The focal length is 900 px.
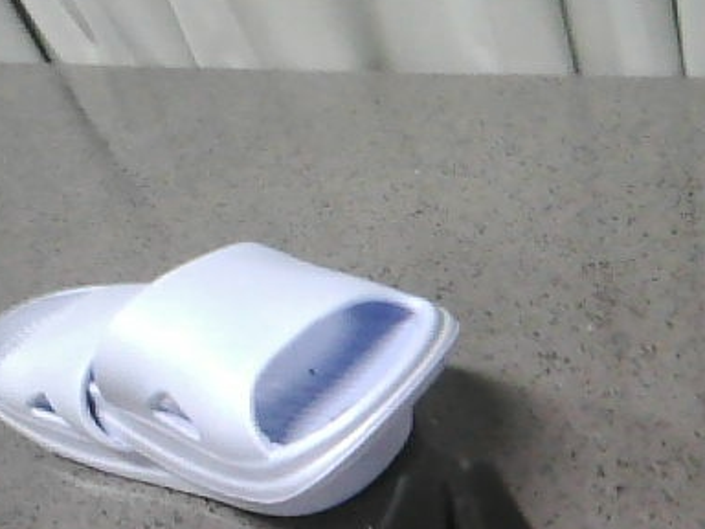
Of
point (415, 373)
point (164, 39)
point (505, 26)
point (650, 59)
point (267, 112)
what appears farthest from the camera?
point (164, 39)

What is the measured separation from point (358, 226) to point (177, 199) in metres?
0.162

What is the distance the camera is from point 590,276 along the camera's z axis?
423 mm

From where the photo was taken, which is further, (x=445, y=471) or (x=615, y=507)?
(x=445, y=471)

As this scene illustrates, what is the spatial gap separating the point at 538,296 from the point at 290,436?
0.175 meters

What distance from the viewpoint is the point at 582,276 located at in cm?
42.5

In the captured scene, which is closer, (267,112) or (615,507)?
(615,507)

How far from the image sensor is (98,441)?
39.1 cm

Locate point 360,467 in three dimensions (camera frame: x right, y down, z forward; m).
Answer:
(0.003, 0.078, 0.347)

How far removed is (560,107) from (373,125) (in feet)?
0.437

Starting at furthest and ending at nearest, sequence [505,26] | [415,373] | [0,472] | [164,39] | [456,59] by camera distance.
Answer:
[164,39], [456,59], [505,26], [0,472], [415,373]

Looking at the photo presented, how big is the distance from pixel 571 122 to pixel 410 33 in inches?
6.77

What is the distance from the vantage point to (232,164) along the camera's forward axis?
0.648m

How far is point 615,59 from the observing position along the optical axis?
566 millimetres

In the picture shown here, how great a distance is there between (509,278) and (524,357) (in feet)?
0.195

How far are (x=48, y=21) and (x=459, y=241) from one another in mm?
617

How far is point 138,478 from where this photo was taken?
1.355ft

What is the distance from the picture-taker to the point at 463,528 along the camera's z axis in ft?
0.307

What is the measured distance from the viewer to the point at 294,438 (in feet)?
0.953

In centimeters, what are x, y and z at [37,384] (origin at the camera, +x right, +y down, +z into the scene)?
(-13.9, 5.4, 42.1)

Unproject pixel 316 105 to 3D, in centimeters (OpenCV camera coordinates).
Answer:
(-2.6, -11.8, 68.3)

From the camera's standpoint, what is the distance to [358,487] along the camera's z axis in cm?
35.6

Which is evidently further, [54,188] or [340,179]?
[54,188]
